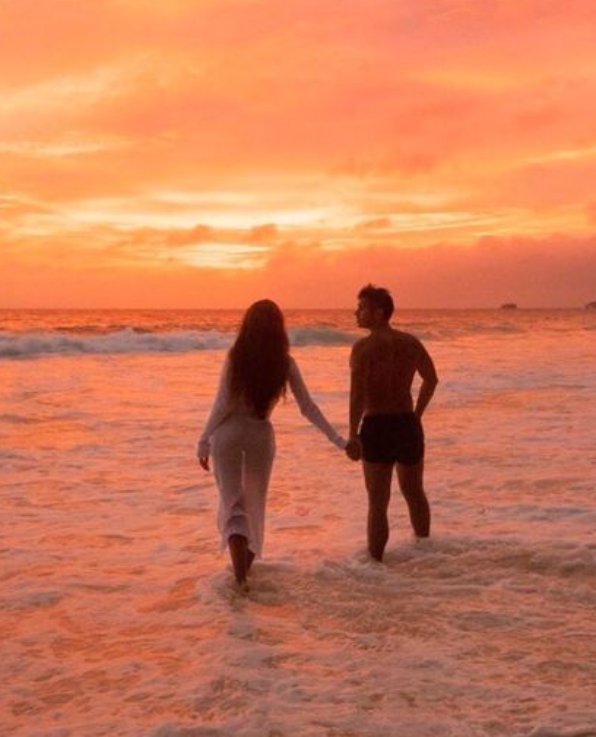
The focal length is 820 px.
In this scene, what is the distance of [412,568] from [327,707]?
7.80ft

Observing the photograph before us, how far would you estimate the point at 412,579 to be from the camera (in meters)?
6.00

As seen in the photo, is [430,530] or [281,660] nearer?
[281,660]

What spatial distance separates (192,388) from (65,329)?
3196 centimetres

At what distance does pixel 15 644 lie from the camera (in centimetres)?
488

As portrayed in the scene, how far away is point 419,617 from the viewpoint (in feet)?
17.1

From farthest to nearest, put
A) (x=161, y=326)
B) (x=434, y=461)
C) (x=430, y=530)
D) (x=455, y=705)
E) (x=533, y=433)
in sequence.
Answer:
(x=161, y=326)
(x=533, y=433)
(x=434, y=461)
(x=430, y=530)
(x=455, y=705)

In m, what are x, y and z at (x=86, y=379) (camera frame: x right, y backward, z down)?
(-5.88, -23.05, 0.32)

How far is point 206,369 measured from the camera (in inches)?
1082

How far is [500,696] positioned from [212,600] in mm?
2224

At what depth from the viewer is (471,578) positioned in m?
5.99

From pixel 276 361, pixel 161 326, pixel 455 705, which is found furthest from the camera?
pixel 161 326

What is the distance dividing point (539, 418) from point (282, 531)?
812cm

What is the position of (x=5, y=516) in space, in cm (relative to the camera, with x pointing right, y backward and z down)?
(-280, -792, 142)

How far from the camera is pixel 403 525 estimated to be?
7.62 m

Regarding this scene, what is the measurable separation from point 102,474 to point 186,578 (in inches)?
162

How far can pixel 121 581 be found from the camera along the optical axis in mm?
6053

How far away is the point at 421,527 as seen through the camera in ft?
22.6

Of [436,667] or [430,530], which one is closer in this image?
[436,667]

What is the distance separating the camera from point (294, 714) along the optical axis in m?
3.94

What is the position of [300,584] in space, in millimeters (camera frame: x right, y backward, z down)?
(17, -5969, 1565)

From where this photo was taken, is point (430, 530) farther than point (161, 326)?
No

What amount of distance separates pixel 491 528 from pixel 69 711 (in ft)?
14.2
